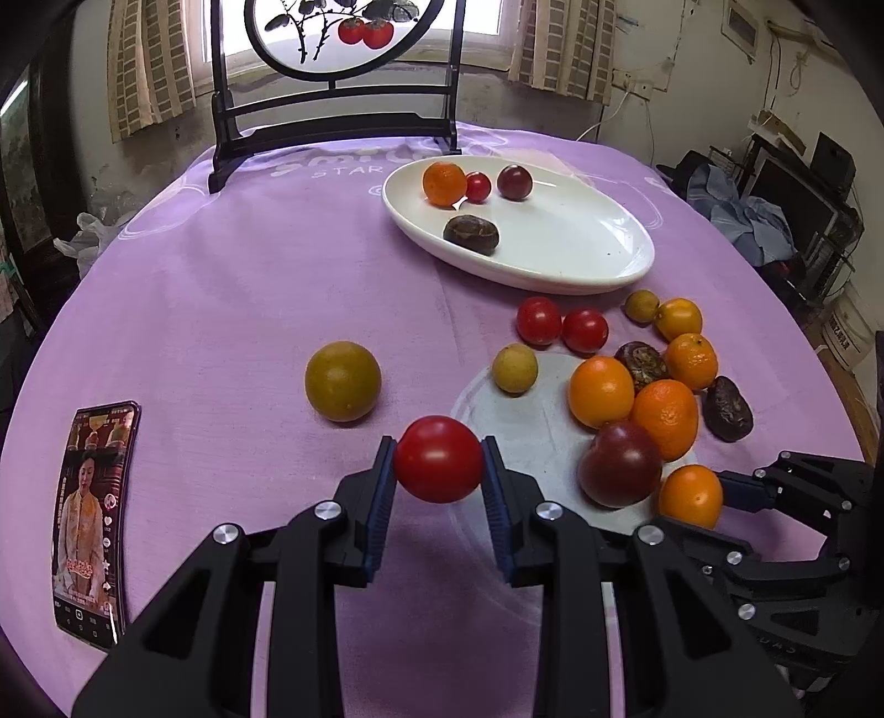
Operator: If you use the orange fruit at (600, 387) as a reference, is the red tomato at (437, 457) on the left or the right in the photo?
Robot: left
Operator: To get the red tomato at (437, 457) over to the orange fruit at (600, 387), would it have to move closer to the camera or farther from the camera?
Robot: farther
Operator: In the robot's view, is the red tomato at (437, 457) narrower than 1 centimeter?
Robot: no
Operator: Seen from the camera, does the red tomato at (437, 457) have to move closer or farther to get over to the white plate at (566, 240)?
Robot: farther
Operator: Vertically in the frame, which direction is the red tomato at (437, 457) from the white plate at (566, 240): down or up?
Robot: down
